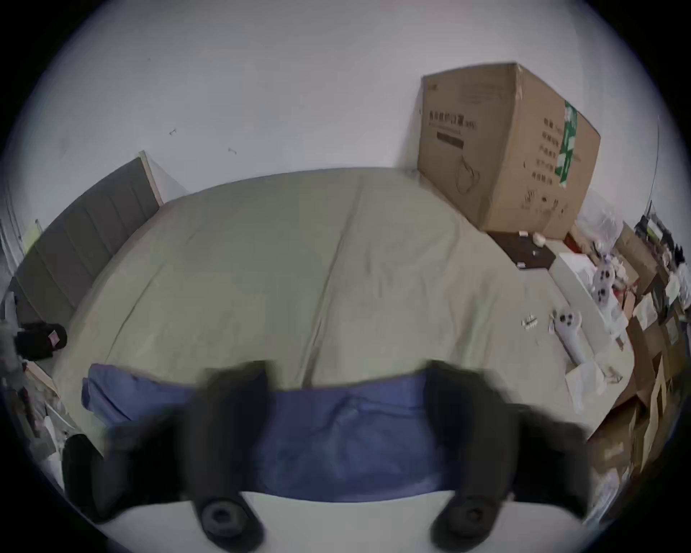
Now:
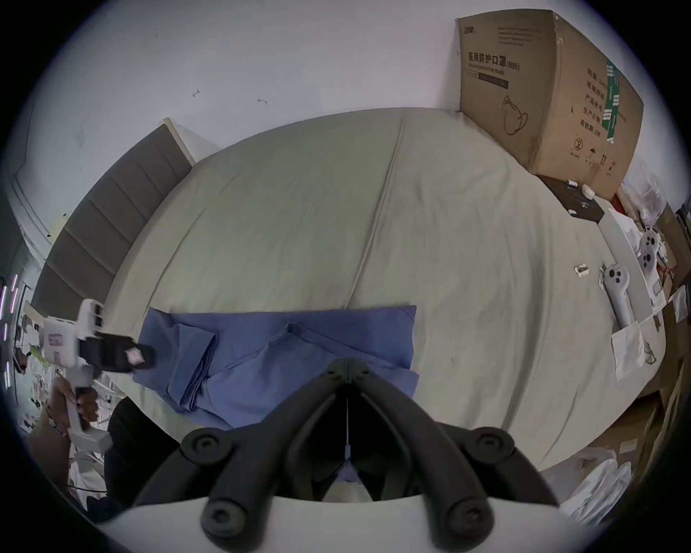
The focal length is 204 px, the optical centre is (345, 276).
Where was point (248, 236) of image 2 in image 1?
[205, 300]
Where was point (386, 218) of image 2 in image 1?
[335, 292]
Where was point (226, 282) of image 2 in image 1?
[184, 345]
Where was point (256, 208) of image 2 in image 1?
[214, 270]
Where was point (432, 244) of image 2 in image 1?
[377, 319]
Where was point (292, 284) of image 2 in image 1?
[246, 356]
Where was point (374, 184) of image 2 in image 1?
[326, 255]
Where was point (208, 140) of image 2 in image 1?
[178, 182]
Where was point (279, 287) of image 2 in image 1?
[234, 358]
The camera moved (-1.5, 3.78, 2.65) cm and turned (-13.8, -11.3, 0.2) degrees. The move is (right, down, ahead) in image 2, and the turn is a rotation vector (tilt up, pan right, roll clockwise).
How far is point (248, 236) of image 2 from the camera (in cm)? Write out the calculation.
In image 1: (205, 300)
Lens distortion: too large to triangulate
Depth ≈ 37.0 cm
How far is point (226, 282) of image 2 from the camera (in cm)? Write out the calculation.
In image 1: (184, 345)
Lens distortion: too large to triangulate
Depth ≈ 31.9 cm
